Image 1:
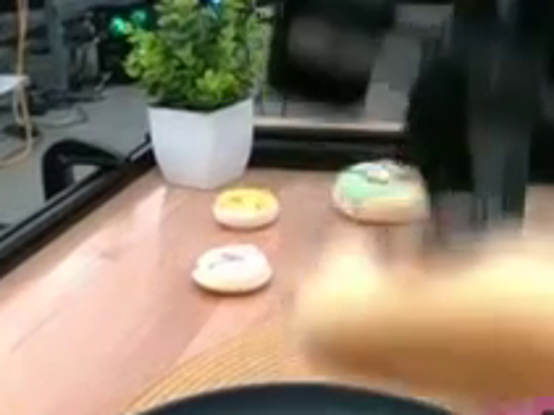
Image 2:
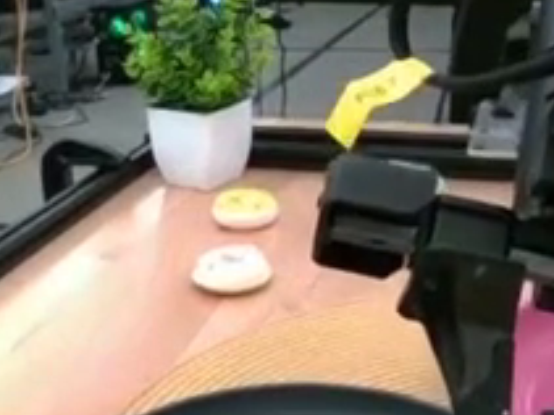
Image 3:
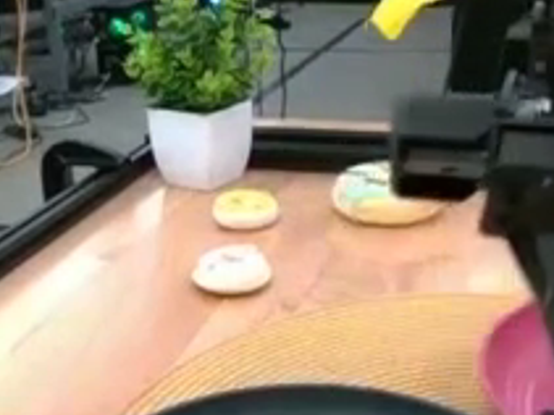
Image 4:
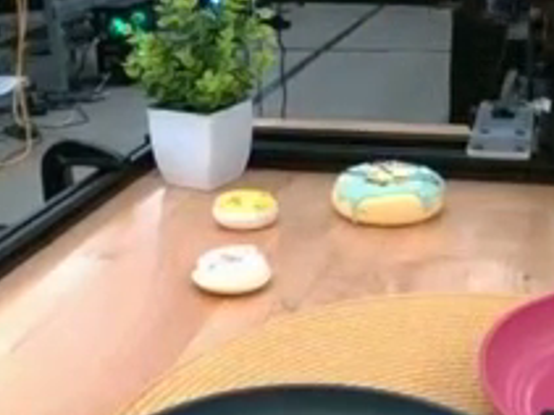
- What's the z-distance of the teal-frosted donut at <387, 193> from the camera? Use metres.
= 0.639
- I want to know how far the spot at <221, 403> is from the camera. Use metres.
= 0.362
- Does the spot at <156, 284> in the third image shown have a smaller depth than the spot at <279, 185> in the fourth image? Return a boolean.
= true
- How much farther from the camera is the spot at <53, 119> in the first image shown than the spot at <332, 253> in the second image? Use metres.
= 4.061
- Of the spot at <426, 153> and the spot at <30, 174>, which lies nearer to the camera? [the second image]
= spot at <426, 153>
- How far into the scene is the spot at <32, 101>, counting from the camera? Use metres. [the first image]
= 4.612
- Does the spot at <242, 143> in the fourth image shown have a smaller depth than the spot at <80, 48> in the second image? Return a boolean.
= true
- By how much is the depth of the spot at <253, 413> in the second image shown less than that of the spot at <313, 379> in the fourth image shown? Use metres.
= 0.066
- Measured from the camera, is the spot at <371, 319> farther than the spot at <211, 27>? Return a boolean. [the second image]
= false
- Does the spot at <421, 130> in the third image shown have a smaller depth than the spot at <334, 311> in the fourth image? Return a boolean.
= true
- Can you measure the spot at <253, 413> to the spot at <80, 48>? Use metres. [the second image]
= 4.869
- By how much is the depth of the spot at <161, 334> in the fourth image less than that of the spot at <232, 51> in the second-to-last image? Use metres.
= 0.195
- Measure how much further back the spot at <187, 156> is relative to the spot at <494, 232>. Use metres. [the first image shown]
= 0.491
